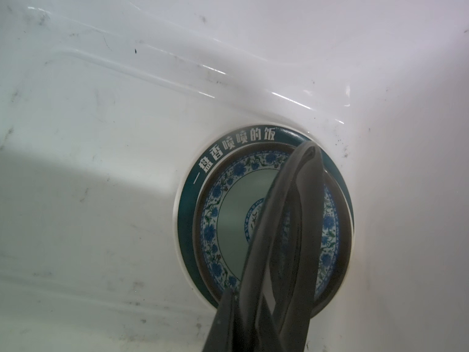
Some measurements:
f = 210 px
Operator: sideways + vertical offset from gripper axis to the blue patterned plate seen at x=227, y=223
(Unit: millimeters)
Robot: Left: 13 mm / down: 27 mm
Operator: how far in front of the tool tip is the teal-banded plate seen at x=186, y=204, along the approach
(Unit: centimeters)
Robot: 9.2 cm
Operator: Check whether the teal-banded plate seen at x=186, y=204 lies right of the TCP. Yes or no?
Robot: No
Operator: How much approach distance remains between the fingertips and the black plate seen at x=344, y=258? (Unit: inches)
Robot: 3.5 in
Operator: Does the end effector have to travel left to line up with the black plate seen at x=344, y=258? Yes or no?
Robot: No
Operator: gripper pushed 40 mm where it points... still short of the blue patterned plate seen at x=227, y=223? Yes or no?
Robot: Yes
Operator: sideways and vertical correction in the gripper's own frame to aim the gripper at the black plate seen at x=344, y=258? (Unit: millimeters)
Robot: Right: 102 mm / down: 68 mm
